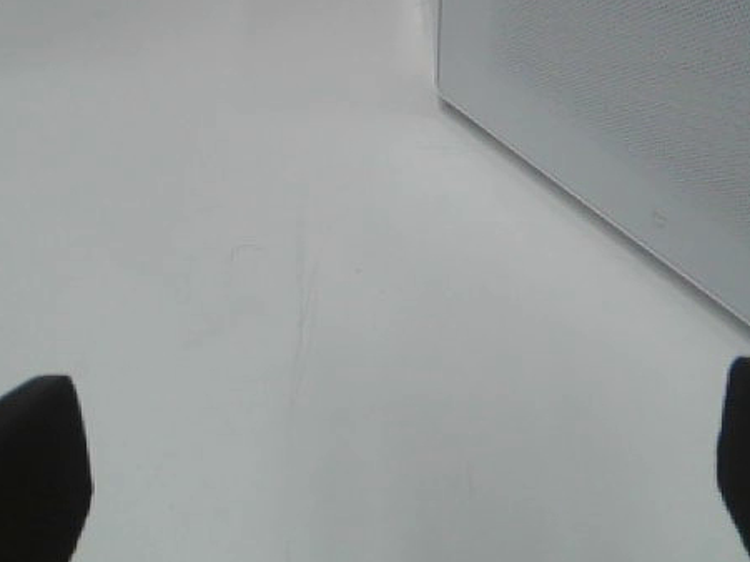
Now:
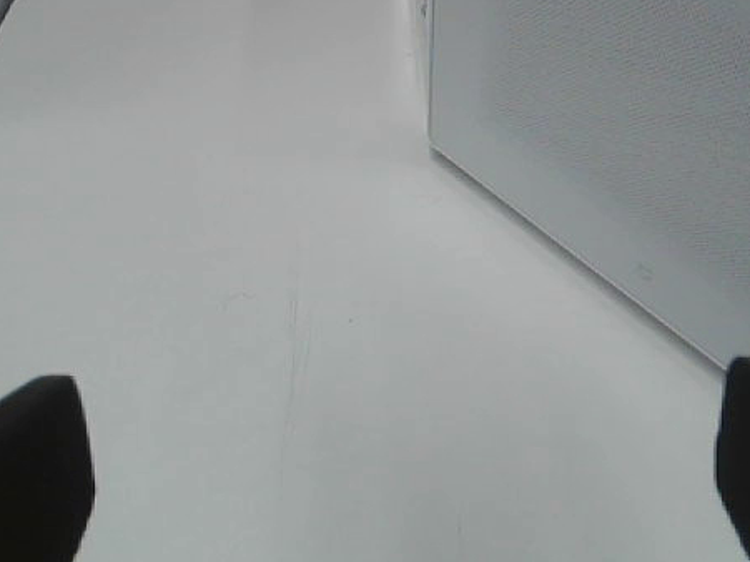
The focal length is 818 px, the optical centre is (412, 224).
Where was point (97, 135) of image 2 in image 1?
[101, 88]
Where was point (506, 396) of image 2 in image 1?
[517, 346]
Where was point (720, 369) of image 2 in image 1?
[733, 319]
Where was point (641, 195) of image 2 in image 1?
[654, 142]
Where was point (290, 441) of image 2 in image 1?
[301, 390]
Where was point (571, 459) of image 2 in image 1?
[582, 407]
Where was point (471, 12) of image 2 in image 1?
out of view
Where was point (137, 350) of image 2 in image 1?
[146, 301]
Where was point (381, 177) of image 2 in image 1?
[389, 129]
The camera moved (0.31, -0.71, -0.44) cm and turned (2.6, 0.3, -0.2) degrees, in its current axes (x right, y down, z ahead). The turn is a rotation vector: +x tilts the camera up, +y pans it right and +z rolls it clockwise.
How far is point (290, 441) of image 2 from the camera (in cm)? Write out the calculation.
Match in image 1: (301, 390)
Lens distortion: small
Corrected for the turn = (301, 390) rotated by (-2.6, -0.3, 0.2) degrees = (295, 429)
Disparity in y = 429 − 441 = -12 px
Pixels from centre = 429 − 224 = 205 px
Depth = (focal length × move down − pixels from centre × move ahead) / disparity = (818 × (-0.71) − 205 × (-0.44)) / (-12) = (-580.78 − (-90.2)) / (-12) = -490.58 / (-12) = 40.9 cm
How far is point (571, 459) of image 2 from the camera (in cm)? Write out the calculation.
Match in image 1: (582, 407)
Lens distortion: small
Corrected for the turn = (582, 407) rotated by (-2.6, -0.3, 0.2) degrees = (579, 447)
Disparity in y = 447 − 459 = -12 px
Pixels from centre = 447 − 224 = 223 px
Depth = (focal length × move down − pixels from centre × move ahead) / disparity = (818 × (-0.71) − 223 × (-0.44)) / (-12) = (-580.78 − (-98.12)) / (-12) = -482.66 / (-12) = 40.2 cm
